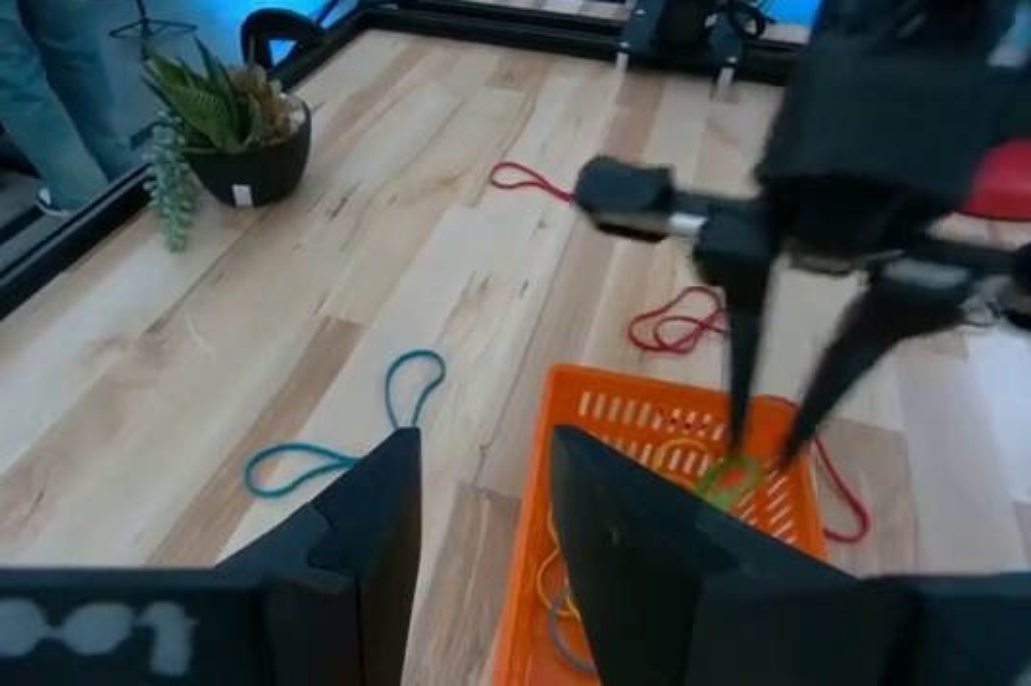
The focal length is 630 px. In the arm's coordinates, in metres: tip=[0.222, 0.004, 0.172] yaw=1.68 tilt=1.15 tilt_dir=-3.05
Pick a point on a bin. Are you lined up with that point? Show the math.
Bin: at (660, 427)
Where the gripper would land if it went straight down: below the picture
Offset right in the picture ≈ 0.104 m
Offset up in the picture ≈ 0.123 m
Picture right, in the arm's axes = (cos(yaw), sin(yaw)) = (cos(1.68), sin(1.68)) = (-0.109, 0.994)
Picture up, in the arm's axes = (-sin(yaw), cos(yaw)) = (-0.994, -0.109)
Move = offset right × picture right + offset up × picture up = 0.104 × (-0.109, 0.994) + 0.123 × (-0.994, -0.109) = (-0.134, 0.090) m
New position = tip + move = (0.222, 0.004) + (-0.134, 0.090) = (0.088, 0.094) m
Distance to move = √((-0.134)² + 0.090²) = 0.161 m
Lined up (within 0.02 m)? 0.161 ≥ 0.02, so no
